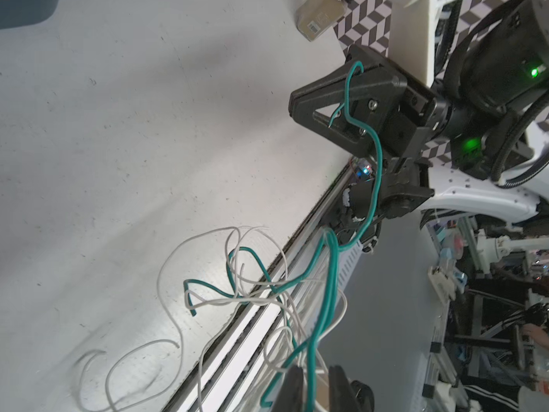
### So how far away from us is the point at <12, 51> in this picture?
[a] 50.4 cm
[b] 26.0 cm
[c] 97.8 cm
b

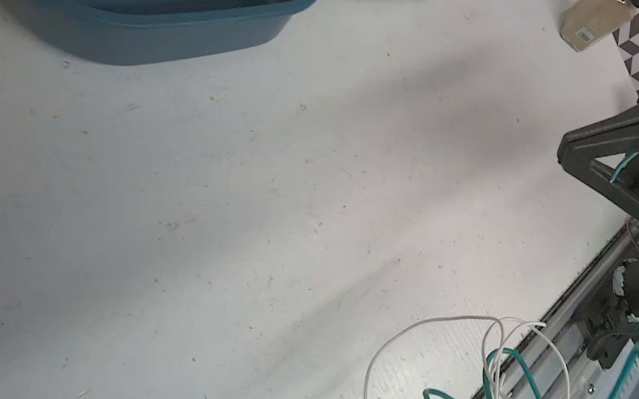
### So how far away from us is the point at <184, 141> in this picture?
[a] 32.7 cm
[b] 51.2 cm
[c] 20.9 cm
a

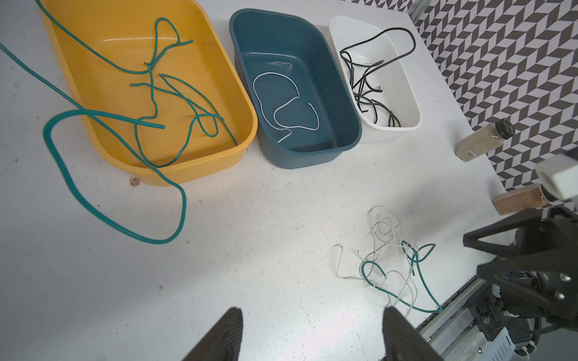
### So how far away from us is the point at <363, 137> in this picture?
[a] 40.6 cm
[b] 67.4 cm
a

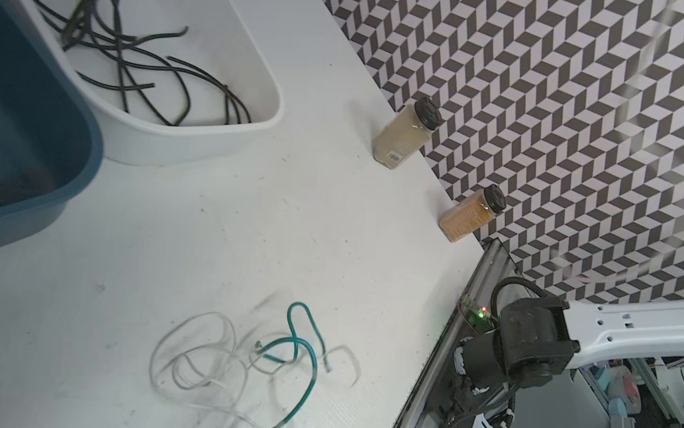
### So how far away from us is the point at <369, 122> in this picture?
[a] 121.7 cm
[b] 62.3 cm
b

